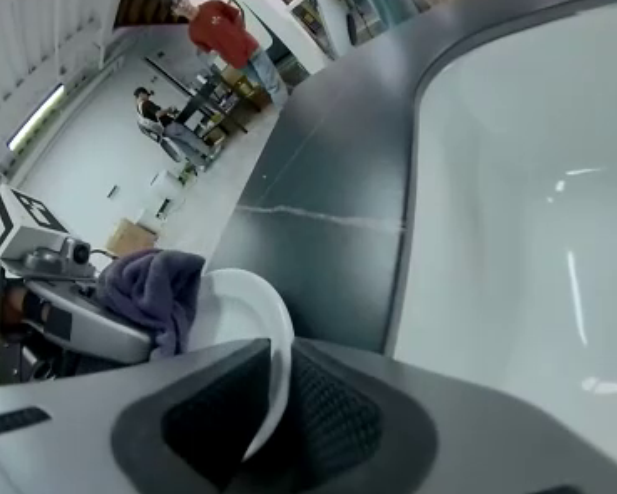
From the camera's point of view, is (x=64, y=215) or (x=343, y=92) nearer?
(x=343, y=92)

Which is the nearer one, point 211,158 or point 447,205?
point 447,205

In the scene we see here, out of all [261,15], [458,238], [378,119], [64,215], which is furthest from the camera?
[64,215]

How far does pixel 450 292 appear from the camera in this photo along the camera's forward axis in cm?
10.6

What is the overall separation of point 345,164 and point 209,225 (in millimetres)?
2567

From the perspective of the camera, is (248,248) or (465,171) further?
(248,248)

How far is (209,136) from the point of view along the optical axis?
12.418 ft

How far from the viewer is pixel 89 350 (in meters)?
0.130

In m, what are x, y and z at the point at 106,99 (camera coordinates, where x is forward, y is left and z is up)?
(3.220, 3.632, 2.611)

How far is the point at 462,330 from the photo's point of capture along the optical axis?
0.096m

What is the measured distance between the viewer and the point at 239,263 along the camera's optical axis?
212mm

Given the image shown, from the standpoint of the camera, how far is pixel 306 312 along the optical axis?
146 mm

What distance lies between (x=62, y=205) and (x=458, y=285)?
503.3 cm

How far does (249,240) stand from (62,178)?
16.219ft

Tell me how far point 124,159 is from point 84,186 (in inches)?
33.94

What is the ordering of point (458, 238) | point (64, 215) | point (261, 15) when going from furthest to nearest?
point (64, 215) → point (261, 15) → point (458, 238)

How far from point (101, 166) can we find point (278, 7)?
3805 millimetres

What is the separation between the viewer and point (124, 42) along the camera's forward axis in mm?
2953

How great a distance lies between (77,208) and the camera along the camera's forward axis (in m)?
3.165

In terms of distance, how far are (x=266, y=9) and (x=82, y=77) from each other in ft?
11.827

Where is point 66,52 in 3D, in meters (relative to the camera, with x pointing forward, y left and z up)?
(1.896, 3.287, 2.605)

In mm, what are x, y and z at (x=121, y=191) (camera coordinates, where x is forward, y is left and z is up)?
(3649, 3287, 914)

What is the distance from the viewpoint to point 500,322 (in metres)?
0.088
